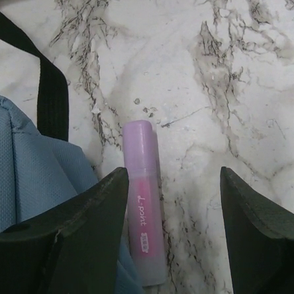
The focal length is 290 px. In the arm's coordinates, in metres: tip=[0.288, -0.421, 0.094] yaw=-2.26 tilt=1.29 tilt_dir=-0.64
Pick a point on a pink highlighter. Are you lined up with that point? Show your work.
Pink highlighter: pixel (142, 209)
Spot straight below the gripper: (192, 202)
Error right in the image ≈ -0.033 m
Error up in the image ≈ -0.008 m
Image right, in the arm's axes = (cos(yaw), sin(yaw)) = (cos(-2.26), sin(-2.26)) = (-0.636, -0.772)
Image up, in the arm's axes = (-sin(yaw), cos(yaw)) = (0.772, -0.636)
Move = error right × image right + error up × image up = -0.033 × (-0.636, -0.772) + (-0.008) × (0.772, -0.636) = (0.015, 0.031) m
Target = tip + move = (0.288, -0.421) + (0.015, 0.031) = (0.303, -0.390) m
Length of the move = √(0.015² + 0.031²) = 0.034 m
Lined up (within 0.02 m)? 0.034 ≥ 0.02, so no
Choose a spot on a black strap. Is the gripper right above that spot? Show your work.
Black strap: pixel (47, 75)
Spot straight below the gripper: (192, 202)
Error right in the image ≈ -0.135 m
Error up in the image ≈ 0.121 m
Image right, in the arm's axes = (cos(yaw), sin(yaw)) = (cos(-2.26), sin(-2.26)) = (-0.636, -0.772)
Image up, in the arm's axes = (-sin(yaw), cos(yaw)) = (0.772, -0.636)
Move = error right × image right + error up × image up = -0.135 × (-0.636, -0.772) + 0.121 × (0.772, -0.636) = (0.179, 0.027) m
Target = tip + move = (0.288, -0.421) + (0.179, 0.027) = (0.467, -0.394) m
Length of the move = √(0.179² + 0.027²) = 0.181 m
Lined up (within 0.02 m)? 0.181 ≥ 0.02, so no
